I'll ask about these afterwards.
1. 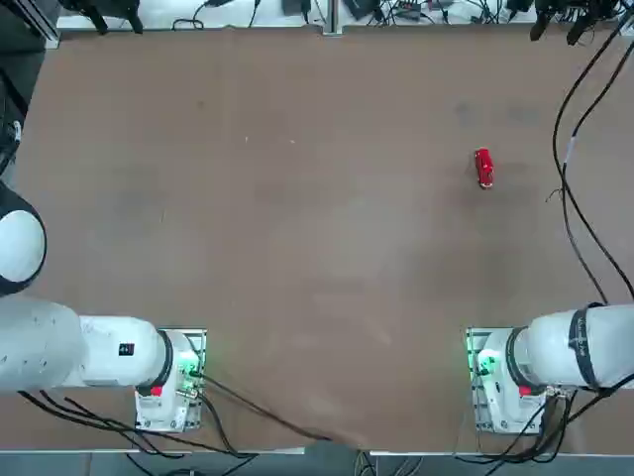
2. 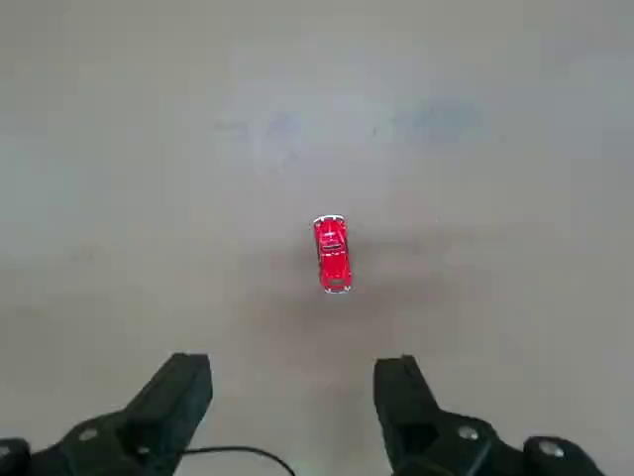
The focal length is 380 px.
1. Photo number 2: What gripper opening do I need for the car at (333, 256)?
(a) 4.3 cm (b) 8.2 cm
a
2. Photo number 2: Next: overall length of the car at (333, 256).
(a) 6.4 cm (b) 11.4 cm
b
